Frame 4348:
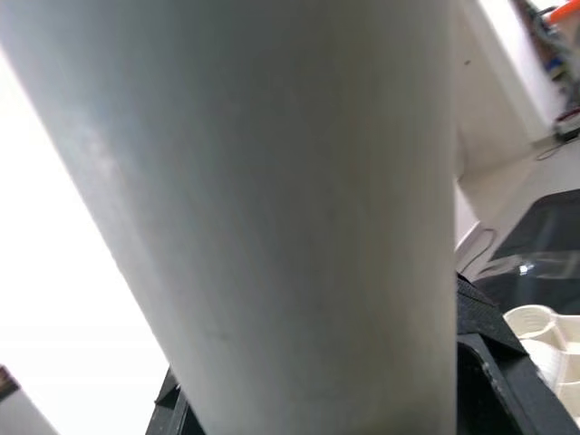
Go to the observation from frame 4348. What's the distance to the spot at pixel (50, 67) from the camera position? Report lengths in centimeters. 6.4
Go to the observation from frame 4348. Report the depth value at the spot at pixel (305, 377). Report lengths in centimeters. 7.1
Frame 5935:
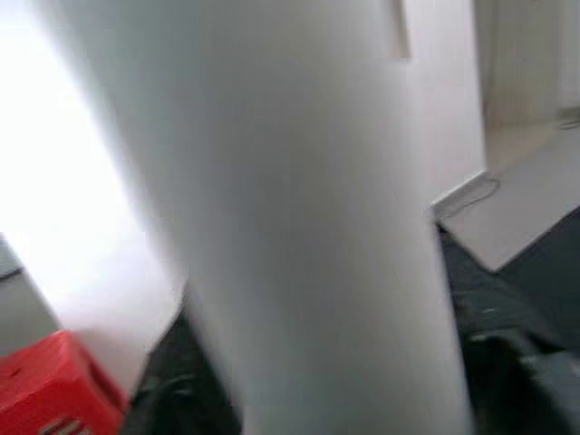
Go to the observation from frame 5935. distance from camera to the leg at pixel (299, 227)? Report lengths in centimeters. 6.0
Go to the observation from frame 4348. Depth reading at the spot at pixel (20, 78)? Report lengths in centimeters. 7.1
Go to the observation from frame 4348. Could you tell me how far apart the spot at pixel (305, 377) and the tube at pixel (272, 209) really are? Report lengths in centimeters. 3.5
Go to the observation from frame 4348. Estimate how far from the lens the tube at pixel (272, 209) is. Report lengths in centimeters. 5.9
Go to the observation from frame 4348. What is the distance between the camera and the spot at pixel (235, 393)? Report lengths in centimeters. 7.1
